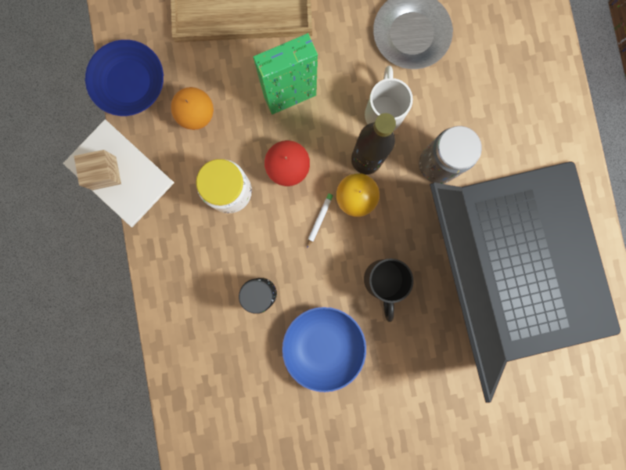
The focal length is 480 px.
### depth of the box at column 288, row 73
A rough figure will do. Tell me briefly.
Roughly 765mm from the viewpoint.

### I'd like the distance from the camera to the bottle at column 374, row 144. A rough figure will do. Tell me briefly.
745mm, roughly.

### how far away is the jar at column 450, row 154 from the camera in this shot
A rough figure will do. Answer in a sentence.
That's 785mm.

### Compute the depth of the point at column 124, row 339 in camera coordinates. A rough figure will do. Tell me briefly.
1747mm or so.

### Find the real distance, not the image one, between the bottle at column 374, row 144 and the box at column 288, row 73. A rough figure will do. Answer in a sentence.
That's roughly 180mm.

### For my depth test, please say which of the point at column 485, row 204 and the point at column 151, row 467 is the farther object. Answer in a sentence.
The point at column 151, row 467 lies farther out.

